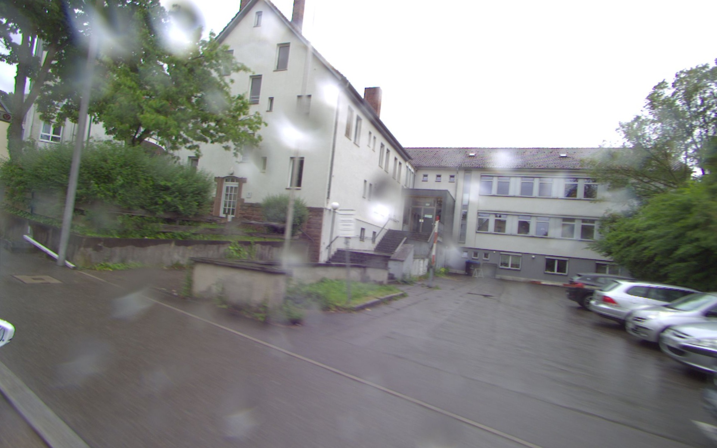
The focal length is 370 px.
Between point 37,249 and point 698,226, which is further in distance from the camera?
point 698,226

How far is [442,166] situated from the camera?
35.4 meters

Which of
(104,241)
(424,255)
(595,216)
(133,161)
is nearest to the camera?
(104,241)

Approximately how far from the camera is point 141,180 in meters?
9.26

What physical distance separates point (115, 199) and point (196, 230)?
8.62 ft

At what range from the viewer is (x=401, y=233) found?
28.2 m

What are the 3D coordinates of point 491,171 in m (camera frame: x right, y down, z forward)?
(12.04, -5.55, 33.87)

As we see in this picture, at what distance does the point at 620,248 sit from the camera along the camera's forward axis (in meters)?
20.8

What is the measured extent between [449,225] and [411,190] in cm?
475

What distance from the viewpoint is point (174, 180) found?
33.4ft

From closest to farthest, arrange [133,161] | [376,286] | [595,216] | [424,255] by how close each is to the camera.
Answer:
[133,161] < [376,286] < [424,255] < [595,216]

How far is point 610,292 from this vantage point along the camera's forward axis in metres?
11.0

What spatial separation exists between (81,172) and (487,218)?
1216 inches

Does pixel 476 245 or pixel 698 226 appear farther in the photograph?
pixel 476 245

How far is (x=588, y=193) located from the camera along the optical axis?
35515 millimetres

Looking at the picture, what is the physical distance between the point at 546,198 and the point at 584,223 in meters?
5.77

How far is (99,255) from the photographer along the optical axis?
8.24 meters

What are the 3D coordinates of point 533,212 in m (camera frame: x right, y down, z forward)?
(15.21, -1.80, 32.31)

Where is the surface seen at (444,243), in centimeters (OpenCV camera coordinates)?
(715, 75, 3108)

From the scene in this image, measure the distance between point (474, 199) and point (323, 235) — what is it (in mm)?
20277

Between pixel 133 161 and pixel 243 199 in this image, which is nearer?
pixel 133 161

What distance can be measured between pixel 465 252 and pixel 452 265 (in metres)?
5.39

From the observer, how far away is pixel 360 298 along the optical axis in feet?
31.1
